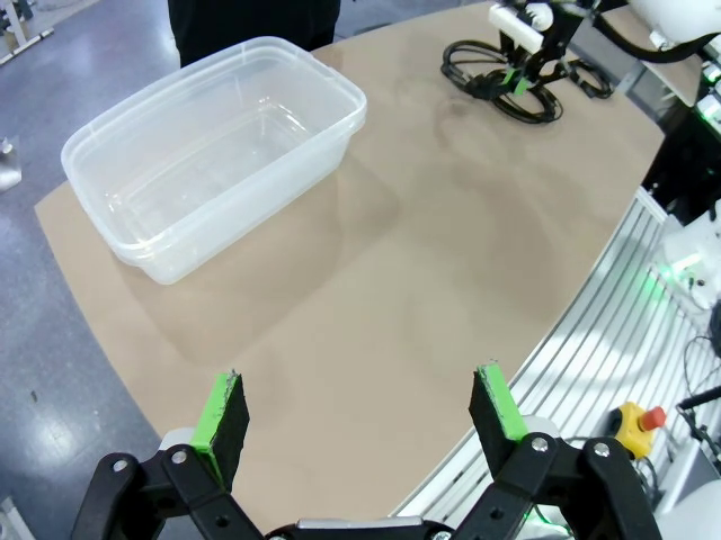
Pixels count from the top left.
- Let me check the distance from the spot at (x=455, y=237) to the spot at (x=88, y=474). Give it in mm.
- approximately 1355 millimetres
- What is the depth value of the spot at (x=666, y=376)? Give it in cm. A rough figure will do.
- approximately 67 centimetres
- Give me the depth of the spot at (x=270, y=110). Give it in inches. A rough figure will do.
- approximately 22 inches
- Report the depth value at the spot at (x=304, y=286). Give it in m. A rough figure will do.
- approximately 0.46 metres
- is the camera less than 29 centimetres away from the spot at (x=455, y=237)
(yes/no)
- no
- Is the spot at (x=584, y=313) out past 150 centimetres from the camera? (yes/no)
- no
